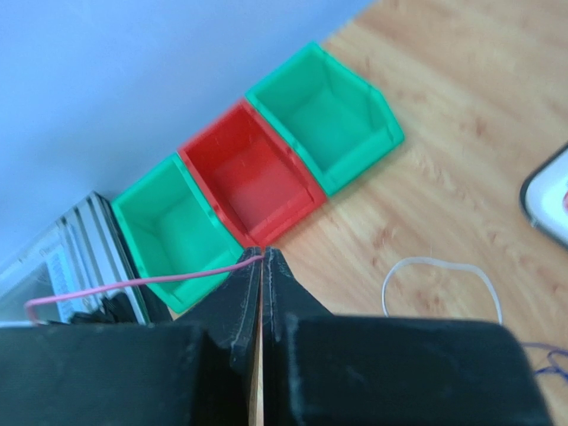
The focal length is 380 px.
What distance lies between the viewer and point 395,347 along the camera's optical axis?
33 millimetres

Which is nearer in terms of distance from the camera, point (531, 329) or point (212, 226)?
point (531, 329)

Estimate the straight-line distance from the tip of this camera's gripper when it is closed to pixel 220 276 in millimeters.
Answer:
339

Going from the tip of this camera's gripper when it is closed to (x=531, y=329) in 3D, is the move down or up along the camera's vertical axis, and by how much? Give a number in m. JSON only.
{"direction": "down", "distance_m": 0.096}

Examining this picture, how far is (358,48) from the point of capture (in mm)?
598

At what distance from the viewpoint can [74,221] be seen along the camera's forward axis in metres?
0.649

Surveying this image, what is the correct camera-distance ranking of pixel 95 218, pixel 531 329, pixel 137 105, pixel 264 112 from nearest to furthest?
1. pixel 531 329
2. pixel 264 112
3. pixel 137 105
4. pixel 95 218

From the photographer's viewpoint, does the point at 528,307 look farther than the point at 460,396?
Yes

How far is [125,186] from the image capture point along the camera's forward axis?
0.691 meters

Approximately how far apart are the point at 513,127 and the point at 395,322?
0.518 metres

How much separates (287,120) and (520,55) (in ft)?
1.031

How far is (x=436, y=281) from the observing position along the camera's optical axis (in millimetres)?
426

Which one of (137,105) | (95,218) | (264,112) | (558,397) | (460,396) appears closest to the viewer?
(460,396)

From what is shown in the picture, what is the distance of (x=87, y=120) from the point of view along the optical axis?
1.849 ft

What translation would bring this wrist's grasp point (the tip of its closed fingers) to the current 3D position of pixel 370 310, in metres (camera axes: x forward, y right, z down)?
(0.287, 0.107, 0.094)

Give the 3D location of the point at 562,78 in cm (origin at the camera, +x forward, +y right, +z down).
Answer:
(47.2, 33.3, -16.0)

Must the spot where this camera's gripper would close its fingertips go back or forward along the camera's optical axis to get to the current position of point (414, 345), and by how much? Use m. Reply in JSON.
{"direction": "back", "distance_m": 0.116}

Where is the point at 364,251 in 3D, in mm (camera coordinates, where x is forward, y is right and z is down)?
(465, 96, 46)

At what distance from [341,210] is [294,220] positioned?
0.066 meters

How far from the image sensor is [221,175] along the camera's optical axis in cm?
58.1

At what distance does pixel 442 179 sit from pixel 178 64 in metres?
0.419

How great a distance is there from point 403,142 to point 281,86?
182 millimetres

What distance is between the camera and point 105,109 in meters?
0.568

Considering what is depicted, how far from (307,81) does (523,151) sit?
11.35 inches

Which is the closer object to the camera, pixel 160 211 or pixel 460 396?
pixel 460 396

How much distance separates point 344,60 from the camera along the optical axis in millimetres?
598

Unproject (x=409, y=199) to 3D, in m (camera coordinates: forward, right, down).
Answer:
(0.473, 0.152, -0.016)
